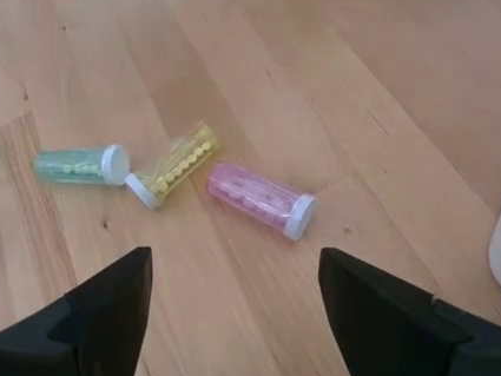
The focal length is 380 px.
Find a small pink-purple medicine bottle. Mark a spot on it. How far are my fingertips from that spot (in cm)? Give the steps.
Where the fingertips would meet: pixel (244, 263), depth ≈ 10.9 cm
Small pink-purple medicine bottle: pixel (271, 202), depth ≈ 21.8 cm
Ahead = object depth − fingertip depth = 21.8 − 10.9 = 10.9 cm
Right of the fingertips ≈ 2.6 cm
Down from the fingertips ≈ -1.6 cm
Total distance = √(ahead² + right² + down²) = √(10.9² + 2.6² + (-1.6)²) = 11.3 cm
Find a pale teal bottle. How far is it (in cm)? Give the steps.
Location: (96, 166)
Opposite edges: (34, 165), (129, 165)
Span in pixels = 129 − 34 = 95 px
Real span ≈ 6.7 cm
Depth = focal length × real span ÷ span in pixels = 380 × 6.7 ÷ 95 = 26.8 cm
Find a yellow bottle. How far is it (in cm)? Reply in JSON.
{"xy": [153, 180], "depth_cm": 24.1}
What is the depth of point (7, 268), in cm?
26.3
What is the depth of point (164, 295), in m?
0.231
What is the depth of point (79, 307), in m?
0.067
